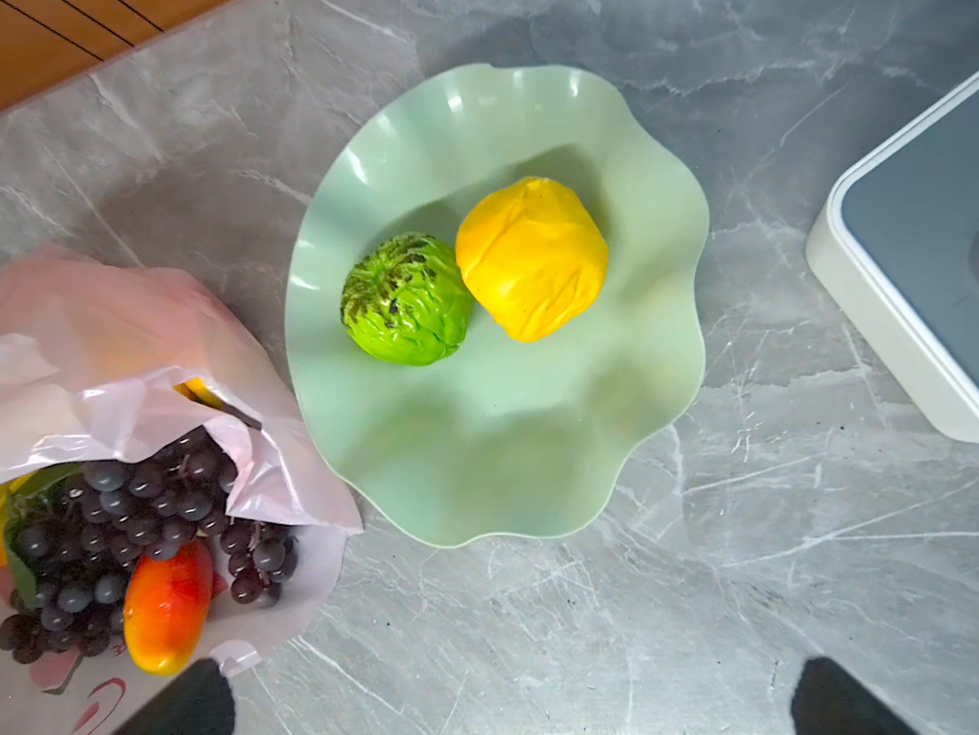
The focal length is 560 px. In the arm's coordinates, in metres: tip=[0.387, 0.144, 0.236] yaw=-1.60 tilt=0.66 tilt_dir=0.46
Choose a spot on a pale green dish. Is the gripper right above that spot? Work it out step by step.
Pale green dish: at (485, 443)
Where the gripper would land: (653, 510)
Error right in the picture ≈ -0.092 m
Error up in the picture ≈ 0.033 m
Picture right, in the arm's axes = (cos(yaw), sin(yaw)) = (cos(-1.60), sin(-1.60)) = (-0.029, -1.000)
Picture up, in the arm's axes = (-sin(yaw), cos(yaw)) = (1.000, -0.029)
Move = error right · picture right + error up · picture up = -0.092 · (-0.029, -1.000) + 0.033 · (1.000, -0.029) = (0.036, 0.091) m
Target = tip + move = (0.387, 0.144) + (0.036, 0.091) = (0.423, 0.235) m
Distance to move = √(0.036² + 0.091²) = 0.098 m
Lined up (within 0.02 m)? 0.098 ≥ 0.02, so no
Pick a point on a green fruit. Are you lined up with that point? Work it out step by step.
Green fruit: at (402, 302)
Where the gripper would land: (653, 510)
Error right in the picture ≈ -0.114 m
Error up in the picture ≈ 0.101 m
Picture right, in the arm's axes = (cos(yaw), sin(yaw)) = (cos(-1.60), sin(-1.60)) = (-0.029, -1.000)
Picture up, in the arm's axes = (-sin(yaw), cos(yaw)) = (1.000, -0.029)
Move = error right · picture right + error up · picture up = -0.114 · (-0.029, -1.000) + 0.101 · (1.000, -0.029) = (0.104, 0.111) m
Target = tip + move = (0.387, 0.144) + (0.104, 0.111) = (0.491, 0.255) m
Distance to move = √(0.104² + 0.111²) = 0.152 m
Lined up (within 0.02 m)? 0.152 ≥ 0.02, so no
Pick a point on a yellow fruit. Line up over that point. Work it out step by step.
Yellow fruit: at (530, 243)
Where the gripper would land: (653, 510)
Error right in the picture ≈ -0.046 m
Error up in the picture ≈ 0.122 m
Picture right, in the arm's axes = (cos(yaw), sin(yaw)) = (cos(-1.60), sin(-1.60)) = (-0.029, -1.000)
Picture up, in the arm's axes = (-sin(yaw), cos(yaw)) = (1.000, -0.029)
Move = error right · picture right + error up · picture up = -0.046 · (-0.029, -1.000) + 0.122 · (1.000, -0.029) = (0.123, 0.042) m
Target = tip + move = (0.387, 0.144) + (0.123, 0.042) = (0.510, 0.186) m
Distance to move = √(0.123² + 0.042²) = 0.130 m
Already lined up (within 0.02 m)? 0.130 ≥ 0.02, so no
